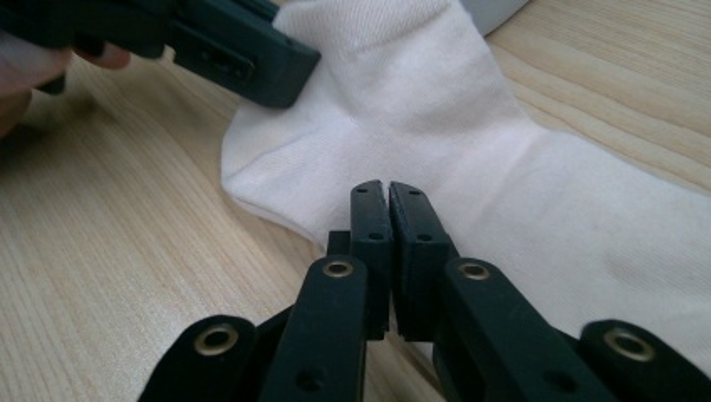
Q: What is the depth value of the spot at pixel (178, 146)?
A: It's about 0.145m away.
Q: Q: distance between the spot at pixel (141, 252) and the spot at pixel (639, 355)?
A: Around 0.133m, point to point.
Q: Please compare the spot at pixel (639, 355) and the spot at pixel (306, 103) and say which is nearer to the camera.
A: It looks like the spot at pixel (639, 355) is nearer.
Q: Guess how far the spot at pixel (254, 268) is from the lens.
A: Estimated at 0.114m.
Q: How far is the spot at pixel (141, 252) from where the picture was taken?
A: Close to 0.122m.
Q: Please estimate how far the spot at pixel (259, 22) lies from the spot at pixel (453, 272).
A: Looks like 0.091m.
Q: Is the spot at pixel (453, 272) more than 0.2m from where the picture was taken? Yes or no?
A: No
